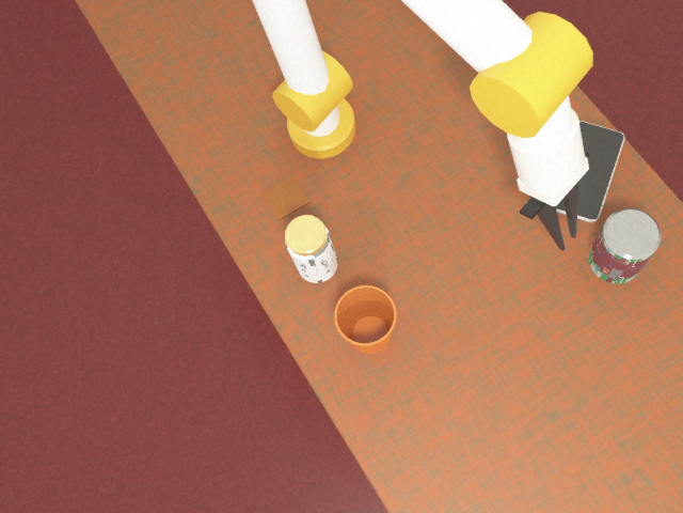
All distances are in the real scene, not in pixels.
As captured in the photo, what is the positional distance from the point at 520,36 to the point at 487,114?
0.088 m

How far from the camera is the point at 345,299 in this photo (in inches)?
41.46

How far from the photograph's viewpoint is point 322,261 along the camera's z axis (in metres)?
1.087

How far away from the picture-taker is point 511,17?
723 millimetres

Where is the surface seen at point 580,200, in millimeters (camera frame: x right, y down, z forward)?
(356, -84, 1156)

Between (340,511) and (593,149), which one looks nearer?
(593,149)

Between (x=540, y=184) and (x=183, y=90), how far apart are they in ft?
2.323

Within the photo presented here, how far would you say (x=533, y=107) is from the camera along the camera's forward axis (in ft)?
2.338

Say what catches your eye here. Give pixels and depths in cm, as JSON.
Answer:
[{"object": "jar", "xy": [311, 248], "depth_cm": 104.6}, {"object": "can", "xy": [624, 245], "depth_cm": 101.9}, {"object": "tile", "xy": [286, 198], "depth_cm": 121.5}, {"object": "cup", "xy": [366, 317], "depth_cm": 113.3}]

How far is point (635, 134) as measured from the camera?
2.212 m

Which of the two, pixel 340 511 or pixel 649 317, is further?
pixel 340 511

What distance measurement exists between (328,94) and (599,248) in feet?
1.433

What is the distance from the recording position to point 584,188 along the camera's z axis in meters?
1.162

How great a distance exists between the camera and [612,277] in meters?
1.090

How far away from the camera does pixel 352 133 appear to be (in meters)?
1.224

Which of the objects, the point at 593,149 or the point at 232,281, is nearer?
the point at 593,149

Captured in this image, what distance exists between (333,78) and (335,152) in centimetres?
14.2

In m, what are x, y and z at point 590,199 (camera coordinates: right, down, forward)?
(0.372, -0.085, 1.155)
